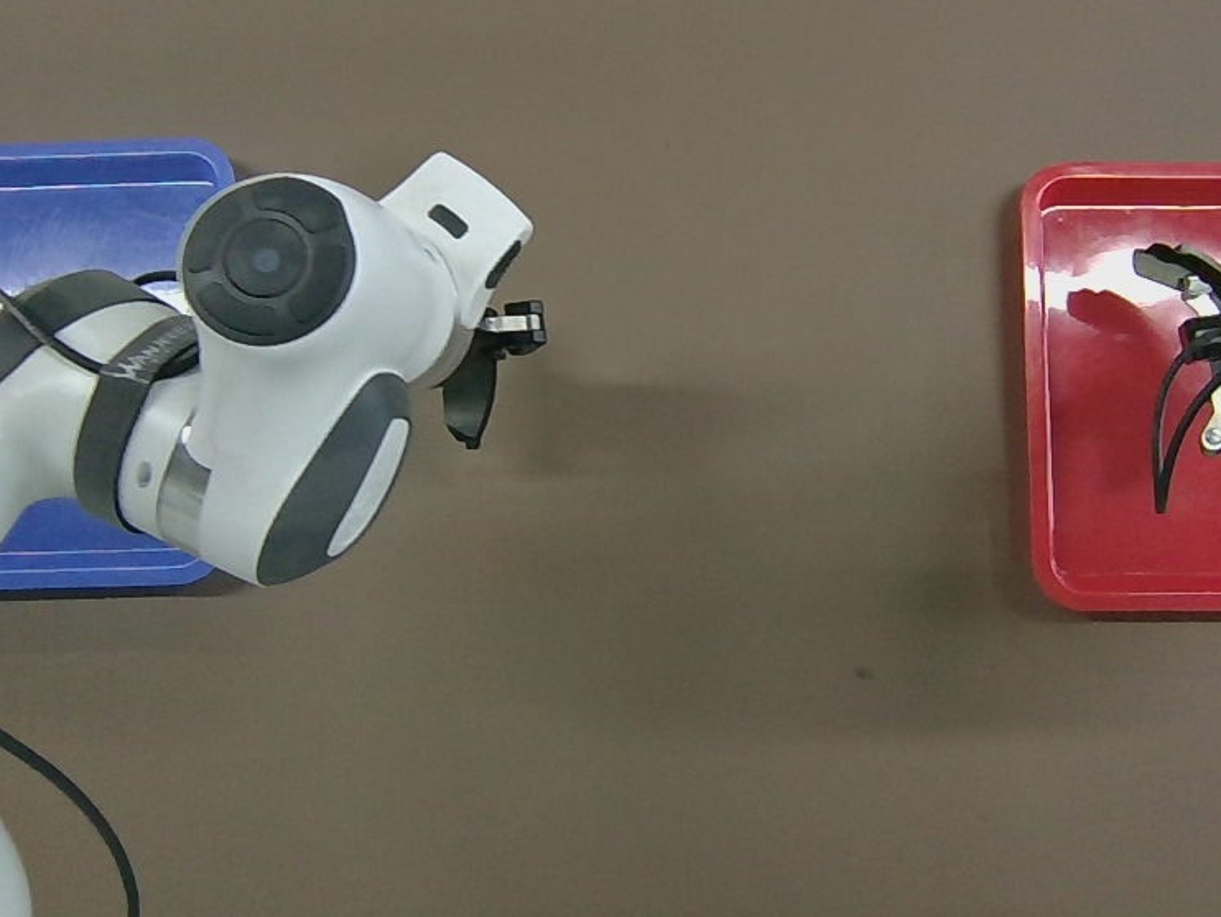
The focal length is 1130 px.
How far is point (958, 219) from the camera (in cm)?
87.6
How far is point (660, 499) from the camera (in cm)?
84.7
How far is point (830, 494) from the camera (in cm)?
84.9
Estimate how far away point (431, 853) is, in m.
0.82
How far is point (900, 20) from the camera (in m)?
0.89
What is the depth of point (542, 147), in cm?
88.2
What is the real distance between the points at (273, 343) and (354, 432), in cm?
6.0
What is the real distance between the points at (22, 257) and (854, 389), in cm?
65.1
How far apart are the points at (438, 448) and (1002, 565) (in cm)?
43.3
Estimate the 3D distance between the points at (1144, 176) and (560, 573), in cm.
53.1
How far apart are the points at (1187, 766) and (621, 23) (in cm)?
70.3
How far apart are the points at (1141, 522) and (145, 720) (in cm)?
74.7
